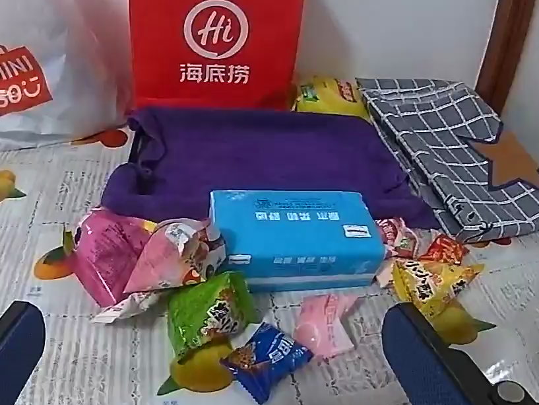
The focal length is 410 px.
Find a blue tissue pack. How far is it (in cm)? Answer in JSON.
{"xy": [285, 238], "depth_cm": 34.2}
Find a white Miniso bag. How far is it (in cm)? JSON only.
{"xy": [10, 53], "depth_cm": 44.2}
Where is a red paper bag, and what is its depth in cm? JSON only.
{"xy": [216, 9], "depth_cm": 48.9}
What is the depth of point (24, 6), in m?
0.400
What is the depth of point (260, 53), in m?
0.529
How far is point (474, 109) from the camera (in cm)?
58.2
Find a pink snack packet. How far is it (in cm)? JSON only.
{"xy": [318, 328], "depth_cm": 30.8}
